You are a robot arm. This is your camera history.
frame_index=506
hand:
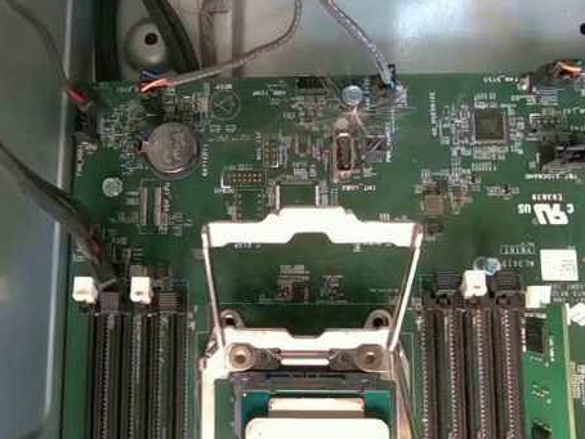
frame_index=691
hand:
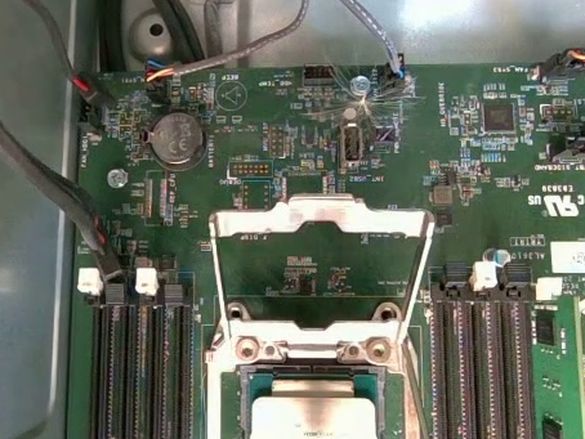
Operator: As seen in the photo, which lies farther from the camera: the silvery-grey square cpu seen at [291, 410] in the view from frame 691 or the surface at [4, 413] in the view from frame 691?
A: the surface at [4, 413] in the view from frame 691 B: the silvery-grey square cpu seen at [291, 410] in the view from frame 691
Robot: B
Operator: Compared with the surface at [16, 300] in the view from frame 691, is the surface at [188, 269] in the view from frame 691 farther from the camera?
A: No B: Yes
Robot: B
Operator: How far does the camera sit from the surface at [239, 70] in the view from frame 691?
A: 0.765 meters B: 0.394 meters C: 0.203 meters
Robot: C
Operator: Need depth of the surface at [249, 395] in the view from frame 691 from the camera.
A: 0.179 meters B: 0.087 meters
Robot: A
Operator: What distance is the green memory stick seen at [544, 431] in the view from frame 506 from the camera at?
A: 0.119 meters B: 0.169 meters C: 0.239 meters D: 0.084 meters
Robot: B
